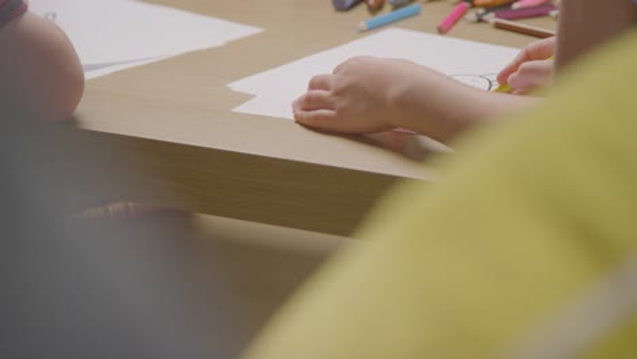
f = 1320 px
Q: How far off is the white sheet of paper near (373, 45) from whoever took this picture? Roughly is fine.
A: approx. 1.2 m
